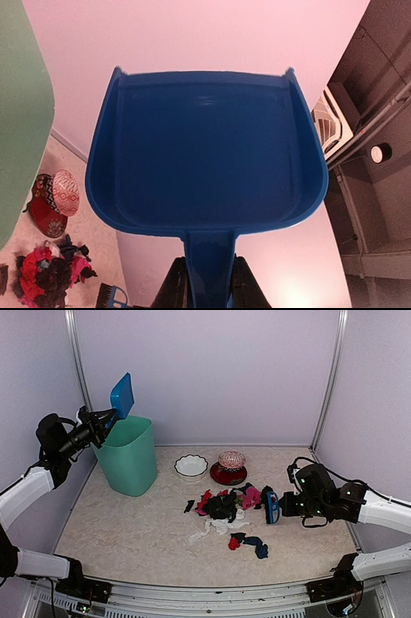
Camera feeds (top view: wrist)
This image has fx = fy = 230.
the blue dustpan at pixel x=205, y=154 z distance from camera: 125 mm.
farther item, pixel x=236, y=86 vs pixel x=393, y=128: Pixel x=393, y=128.
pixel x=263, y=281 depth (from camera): 830 mm.
